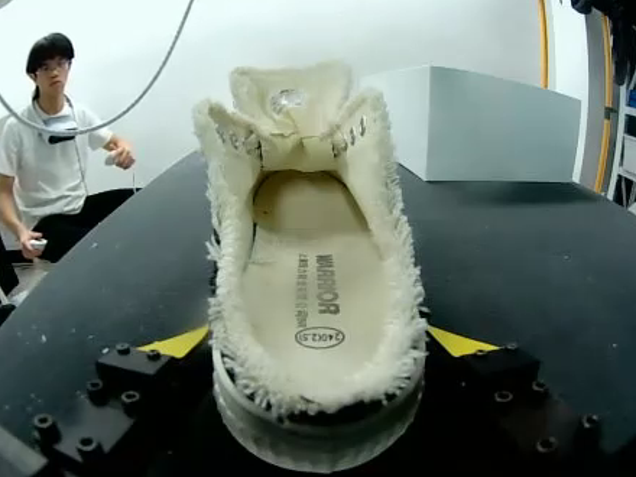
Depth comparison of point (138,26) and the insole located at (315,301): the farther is point (138,26).
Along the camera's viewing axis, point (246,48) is 46 inches out.
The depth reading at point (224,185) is 5 inches.
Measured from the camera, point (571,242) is 8 inches away.
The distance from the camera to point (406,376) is 3 inches.
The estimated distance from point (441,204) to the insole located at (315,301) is 8 inches.
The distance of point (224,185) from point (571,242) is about 11 inches.
